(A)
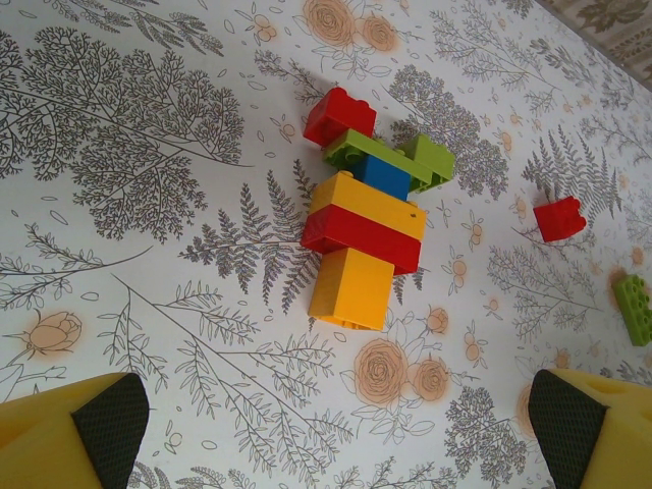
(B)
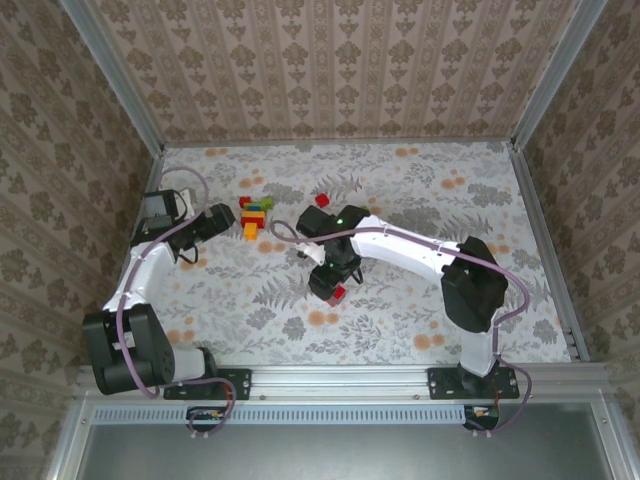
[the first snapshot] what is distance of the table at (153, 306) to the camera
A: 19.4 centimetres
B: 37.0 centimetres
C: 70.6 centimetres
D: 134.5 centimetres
A: 19.4 centimetres
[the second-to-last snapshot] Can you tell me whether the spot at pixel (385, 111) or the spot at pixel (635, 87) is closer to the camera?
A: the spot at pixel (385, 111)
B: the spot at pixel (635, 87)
A: the spot at pixel (385, 111)
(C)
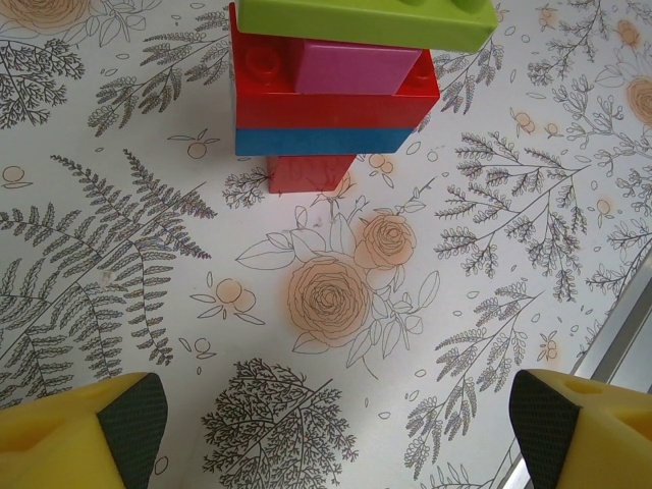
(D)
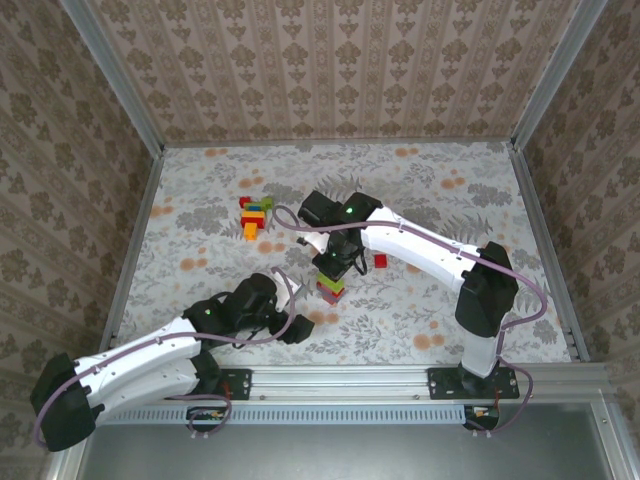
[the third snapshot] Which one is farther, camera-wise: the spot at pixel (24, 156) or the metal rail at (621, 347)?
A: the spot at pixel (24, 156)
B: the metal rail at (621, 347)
B: the metal rail at (621, 347)
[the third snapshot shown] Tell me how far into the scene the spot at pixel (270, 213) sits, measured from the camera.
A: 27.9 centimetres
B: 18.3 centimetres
B: 18.3 centimetres
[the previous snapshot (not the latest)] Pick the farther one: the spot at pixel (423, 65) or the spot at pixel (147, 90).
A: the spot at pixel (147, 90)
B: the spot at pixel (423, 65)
A: the spot at pixel (147, 90)
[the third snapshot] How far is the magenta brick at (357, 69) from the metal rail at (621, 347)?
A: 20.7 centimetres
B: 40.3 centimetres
A: 20.7 centimetres
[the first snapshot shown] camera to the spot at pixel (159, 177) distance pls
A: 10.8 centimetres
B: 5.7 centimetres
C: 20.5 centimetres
C: 20.5 centimetres
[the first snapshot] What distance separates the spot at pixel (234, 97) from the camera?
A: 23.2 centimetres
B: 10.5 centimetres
A: 23.2 centimetres
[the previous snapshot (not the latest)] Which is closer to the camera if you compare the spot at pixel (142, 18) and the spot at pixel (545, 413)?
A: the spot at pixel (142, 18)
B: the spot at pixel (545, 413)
B: the spot at pixel (545, 413)
